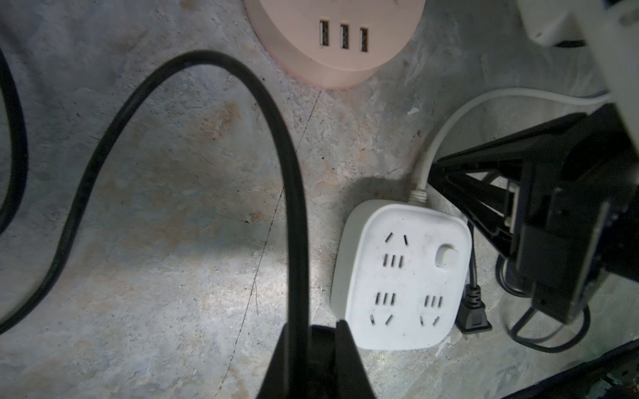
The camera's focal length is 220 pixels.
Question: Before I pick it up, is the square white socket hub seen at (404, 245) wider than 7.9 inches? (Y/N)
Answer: N

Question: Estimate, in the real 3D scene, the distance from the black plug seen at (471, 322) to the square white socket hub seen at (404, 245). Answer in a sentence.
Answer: The square white socket hub seen at (404, 245) lies at a distance from the black plug seen at (471, 322) of about 4 inches.

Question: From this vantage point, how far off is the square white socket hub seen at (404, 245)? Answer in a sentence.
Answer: The square white socket hub seen at (404, 245) lies at roughly 6 inches from the camera.

